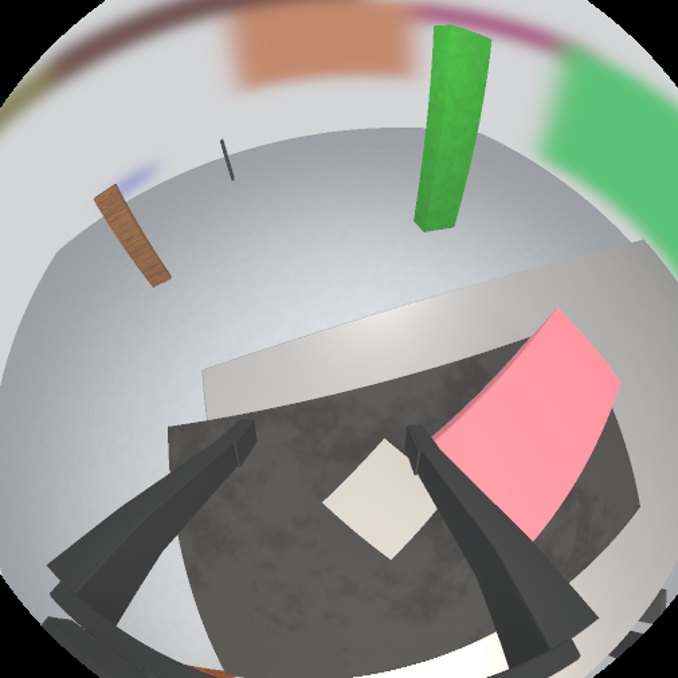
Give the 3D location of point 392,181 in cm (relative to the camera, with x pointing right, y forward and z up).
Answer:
(49.9, 211.4, 149.0)

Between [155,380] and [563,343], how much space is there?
62.54 inches

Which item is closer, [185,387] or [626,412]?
[626,412]

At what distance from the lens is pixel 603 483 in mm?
135

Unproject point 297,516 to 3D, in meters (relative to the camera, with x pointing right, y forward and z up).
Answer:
(-0.033, 0.165, -0.136)

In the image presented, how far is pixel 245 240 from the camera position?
1.727 m

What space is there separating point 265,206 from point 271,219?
27.5 cm

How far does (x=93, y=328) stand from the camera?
4.719 feet

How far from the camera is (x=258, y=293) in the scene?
143.4 cm

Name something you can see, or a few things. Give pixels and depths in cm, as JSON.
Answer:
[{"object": "box", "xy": [535, 424], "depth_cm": 12.4}, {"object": "cube", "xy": [383, 500], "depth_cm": 12.6}]

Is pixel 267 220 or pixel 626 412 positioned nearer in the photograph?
pixel 626 412

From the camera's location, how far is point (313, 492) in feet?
0.576

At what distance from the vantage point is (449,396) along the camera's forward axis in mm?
208

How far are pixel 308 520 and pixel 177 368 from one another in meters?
1.341

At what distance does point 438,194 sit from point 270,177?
184.0 cm

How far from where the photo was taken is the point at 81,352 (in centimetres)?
132.5

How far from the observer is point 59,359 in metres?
1.312

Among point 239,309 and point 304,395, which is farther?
point 239,309
